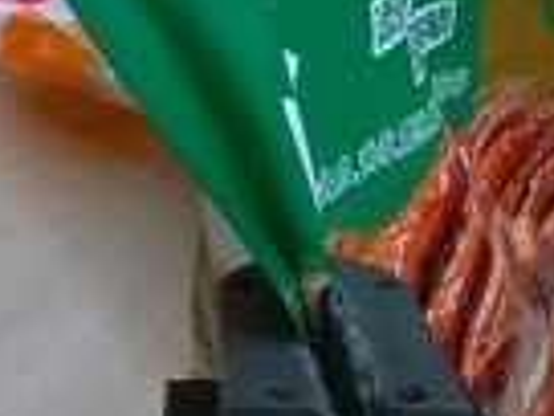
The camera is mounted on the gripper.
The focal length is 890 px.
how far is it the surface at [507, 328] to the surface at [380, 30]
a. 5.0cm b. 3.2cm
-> a. 5.0cm
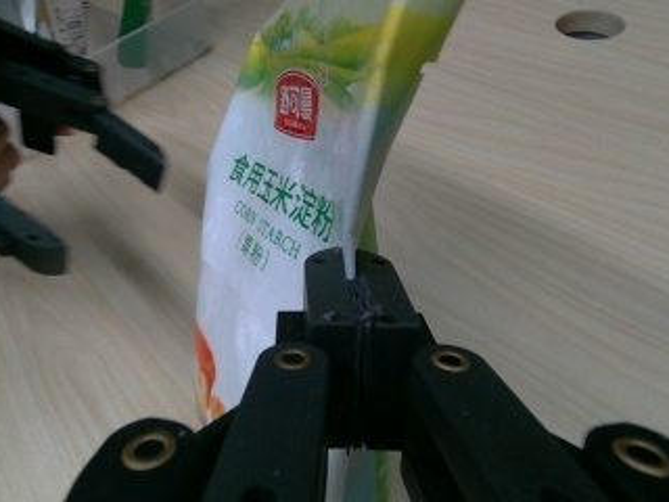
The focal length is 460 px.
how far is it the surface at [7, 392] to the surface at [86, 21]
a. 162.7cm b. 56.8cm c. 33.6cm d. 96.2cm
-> c. 33.6cm
